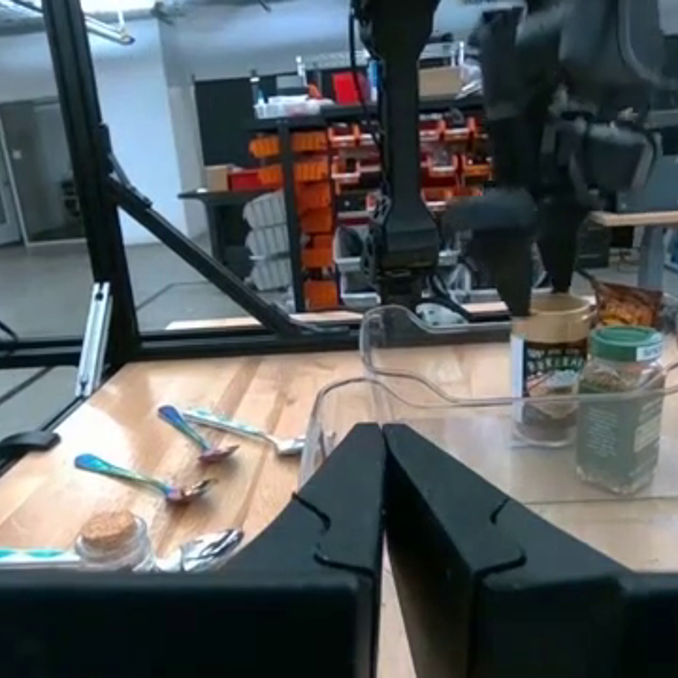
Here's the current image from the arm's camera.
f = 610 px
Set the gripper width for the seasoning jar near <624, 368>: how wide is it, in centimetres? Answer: 5.1
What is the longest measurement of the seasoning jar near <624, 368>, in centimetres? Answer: 11.1
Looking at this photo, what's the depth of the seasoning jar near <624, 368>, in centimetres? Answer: 38.8
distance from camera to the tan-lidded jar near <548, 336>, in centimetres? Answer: 45.6
